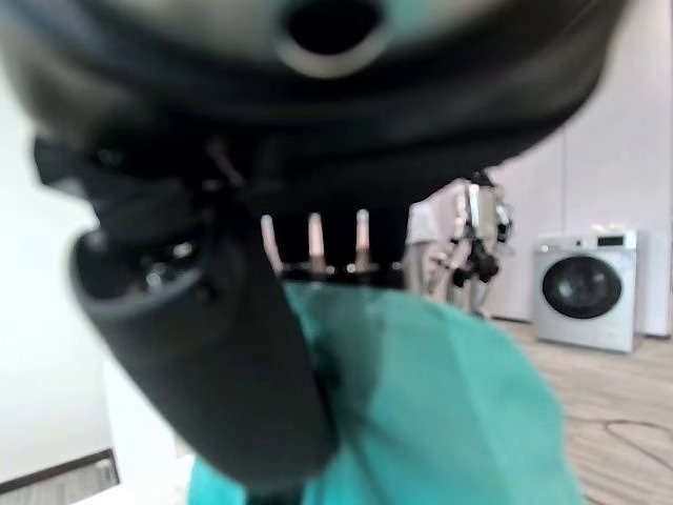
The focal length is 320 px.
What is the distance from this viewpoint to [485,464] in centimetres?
10.7

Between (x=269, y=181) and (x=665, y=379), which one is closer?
(x=269, y=181)

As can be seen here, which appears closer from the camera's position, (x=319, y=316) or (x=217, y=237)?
(x=217, y=237)

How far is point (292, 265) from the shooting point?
0.412 ft

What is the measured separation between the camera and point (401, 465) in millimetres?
105

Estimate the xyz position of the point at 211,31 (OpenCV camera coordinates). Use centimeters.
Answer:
(-1.8, -3.5, 4.7)

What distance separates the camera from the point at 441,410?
0.355 ft

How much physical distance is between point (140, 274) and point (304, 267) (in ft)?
0.21

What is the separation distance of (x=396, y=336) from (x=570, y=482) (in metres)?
0.09

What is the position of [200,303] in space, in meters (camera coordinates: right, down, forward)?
(-0.025, 0.007, 0.060)

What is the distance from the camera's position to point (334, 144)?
5.6cm

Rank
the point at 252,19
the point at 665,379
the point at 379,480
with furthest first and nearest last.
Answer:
the point at 665,379
the point at 379,480
the point at 252,19

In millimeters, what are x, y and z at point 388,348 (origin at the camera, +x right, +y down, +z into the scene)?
(18, 30, 110)

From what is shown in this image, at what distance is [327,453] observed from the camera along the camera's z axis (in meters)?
0.09

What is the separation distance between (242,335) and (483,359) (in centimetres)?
9.0

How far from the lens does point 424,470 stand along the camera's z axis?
0.11 metres

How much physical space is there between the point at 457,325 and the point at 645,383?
173.9 cm

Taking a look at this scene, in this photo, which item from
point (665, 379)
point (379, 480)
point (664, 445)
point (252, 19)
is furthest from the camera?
point (665, 379)

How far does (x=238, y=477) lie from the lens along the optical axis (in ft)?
0.27

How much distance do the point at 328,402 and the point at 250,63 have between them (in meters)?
0.09

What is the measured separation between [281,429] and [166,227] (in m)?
0.05

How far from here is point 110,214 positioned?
0.200 feet

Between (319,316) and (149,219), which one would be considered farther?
(319,316)
